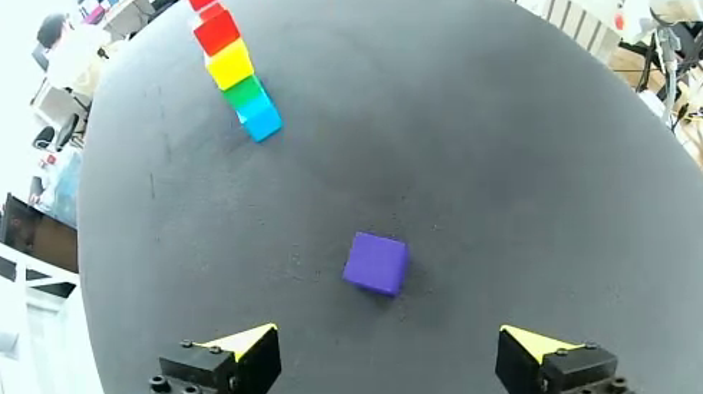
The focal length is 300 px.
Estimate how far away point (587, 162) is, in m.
0.210
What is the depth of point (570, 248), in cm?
18.9
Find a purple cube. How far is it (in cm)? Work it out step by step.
Position in the image: (376, 261)
Opposite edges: (349, 255), (405, 272)
Span in the image = sqrt((405 - 349)^2 + (272 - 255)^2) = 59 px
Real span: about 3.4 cm
Distance = focal length * real span / span in the image = 300 * 3.4 / 59 = 17.3 cm
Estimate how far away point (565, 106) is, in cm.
23.2
